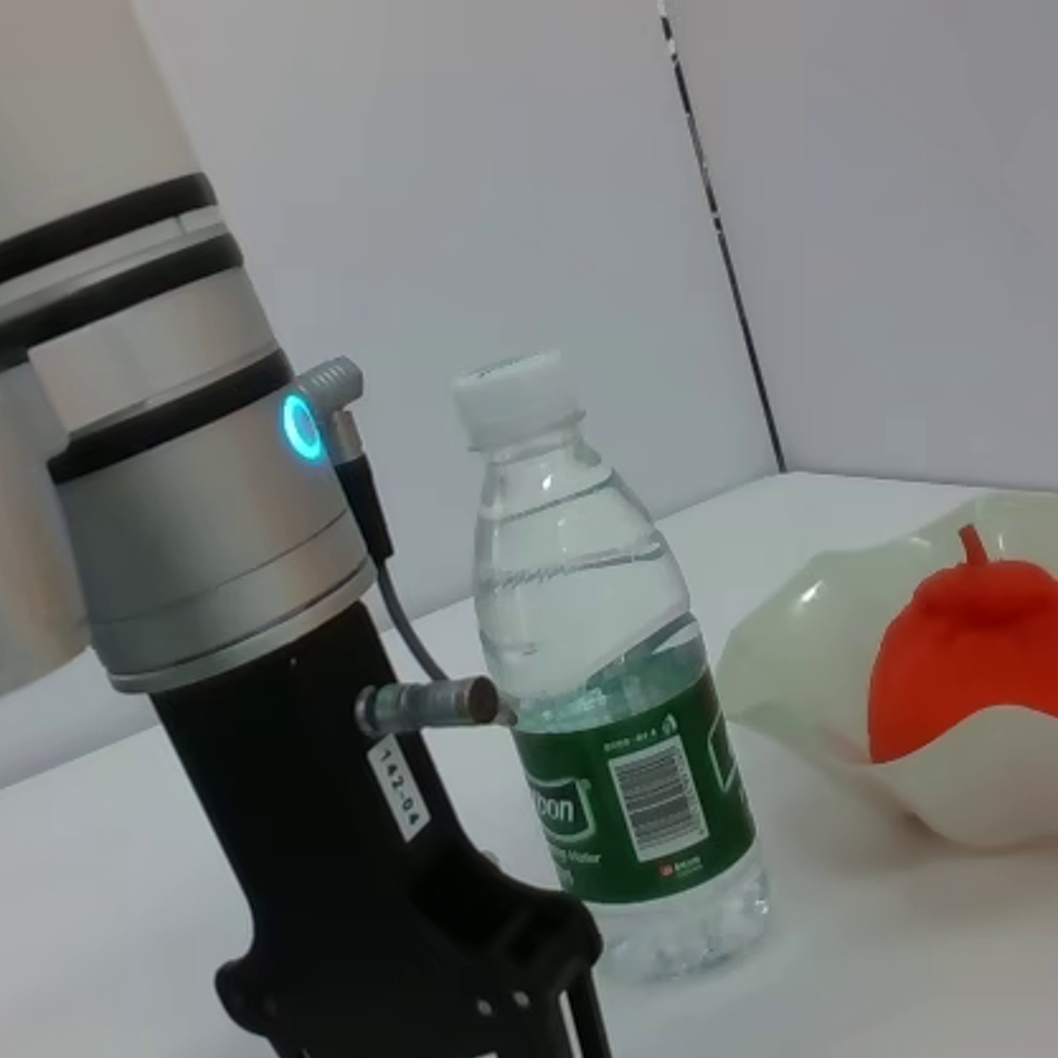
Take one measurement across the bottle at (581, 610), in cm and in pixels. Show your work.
Real span ≈ 17.6 cm
Endpoints: (503, 365), (696, 969)
Span in pixels = √((696 - 503)² + (969 - 365)²) = 634 px
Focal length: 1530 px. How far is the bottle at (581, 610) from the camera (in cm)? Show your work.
Depth = focal length × real span / span in pixels = 1530 × 17.6 / 634 = 42.5 cm
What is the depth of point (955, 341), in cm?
80.2
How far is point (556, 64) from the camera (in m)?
0.910
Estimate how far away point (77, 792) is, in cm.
79.2
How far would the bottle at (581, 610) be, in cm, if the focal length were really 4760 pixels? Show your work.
Depth = focal length × real span / span in pixels = 4760 × 17.6 / 634 = 132.1 cm
